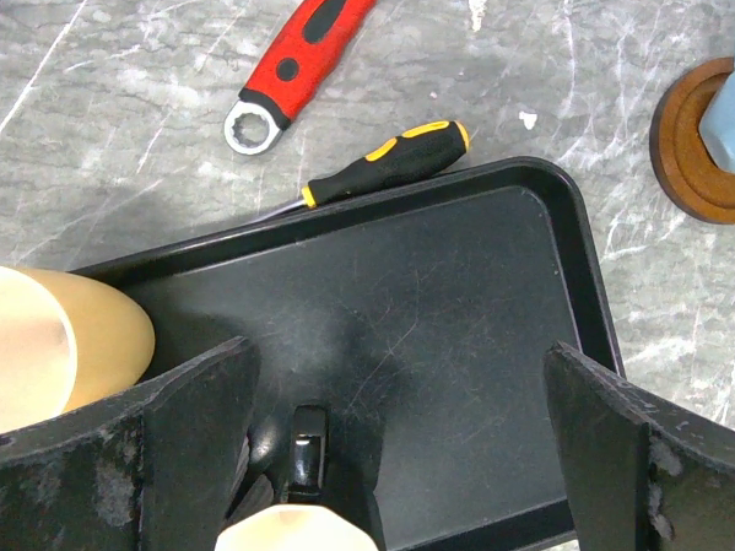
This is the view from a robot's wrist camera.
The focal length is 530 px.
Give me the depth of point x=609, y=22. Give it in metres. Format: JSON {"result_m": 0.336}
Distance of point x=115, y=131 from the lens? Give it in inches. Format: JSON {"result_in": 13.2}
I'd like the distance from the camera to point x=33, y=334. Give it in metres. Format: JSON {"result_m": 0.298}
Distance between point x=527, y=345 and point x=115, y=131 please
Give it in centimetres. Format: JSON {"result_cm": 28.7}
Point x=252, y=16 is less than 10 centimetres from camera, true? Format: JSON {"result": false}
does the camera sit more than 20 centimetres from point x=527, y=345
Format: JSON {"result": true}
